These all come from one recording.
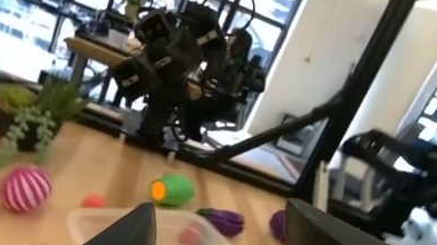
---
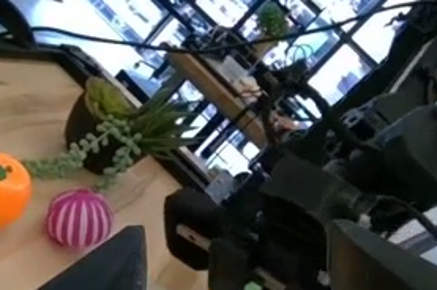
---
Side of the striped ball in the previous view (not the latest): left.
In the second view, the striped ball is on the left.
